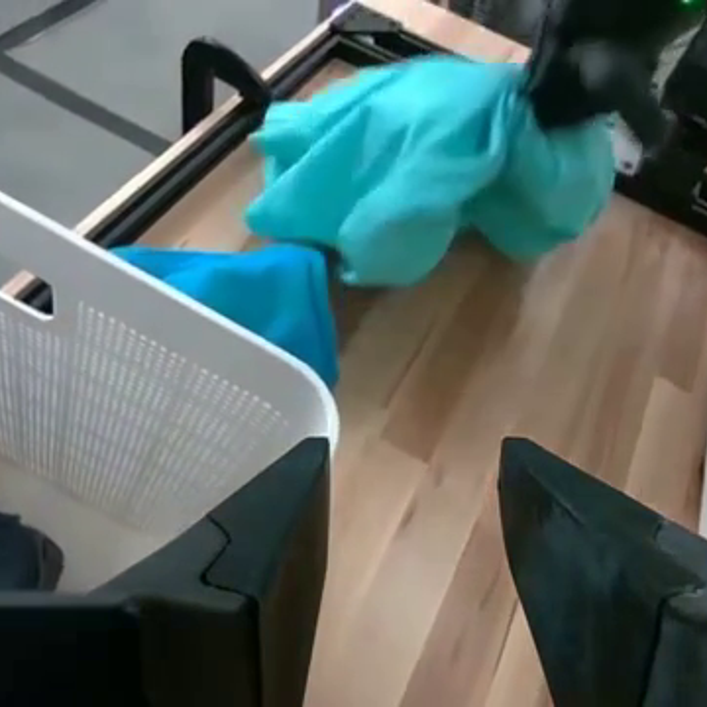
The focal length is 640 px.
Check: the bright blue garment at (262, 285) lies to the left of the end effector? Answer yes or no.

Yes.

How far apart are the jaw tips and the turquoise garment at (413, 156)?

349 mm, roughly.

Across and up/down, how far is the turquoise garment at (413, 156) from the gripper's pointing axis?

To center the turquoise garment at (413, 156) on the tool axis, the gripper moves 21 mm to the right and 38 mm up.

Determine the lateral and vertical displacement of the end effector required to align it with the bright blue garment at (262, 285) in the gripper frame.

Shift 79 mm to the left and 42 mm down.

